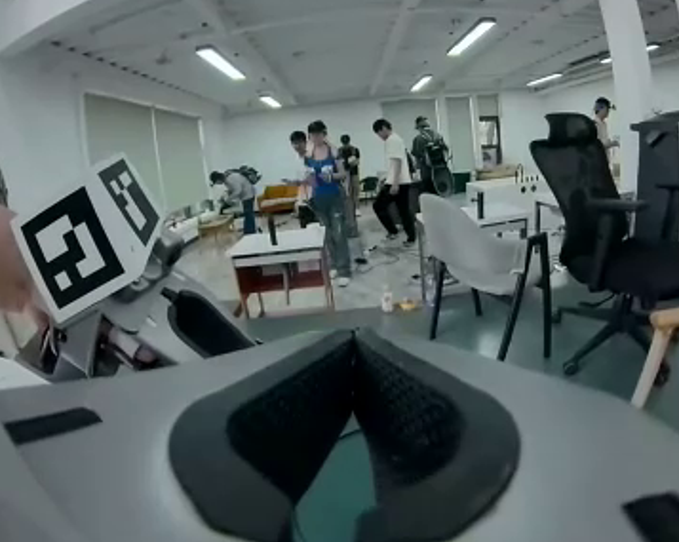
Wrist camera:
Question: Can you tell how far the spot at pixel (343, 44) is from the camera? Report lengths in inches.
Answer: approximately 121.8in

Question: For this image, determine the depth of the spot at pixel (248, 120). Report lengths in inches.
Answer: approximately 175.5in

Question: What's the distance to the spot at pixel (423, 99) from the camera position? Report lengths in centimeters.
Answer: approximately 410.8cm

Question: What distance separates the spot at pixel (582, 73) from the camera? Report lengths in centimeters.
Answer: approximately 343.7cm

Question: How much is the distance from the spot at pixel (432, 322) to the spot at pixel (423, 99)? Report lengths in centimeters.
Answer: approximately 418.4cm

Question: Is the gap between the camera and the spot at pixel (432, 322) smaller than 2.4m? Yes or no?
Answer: yes

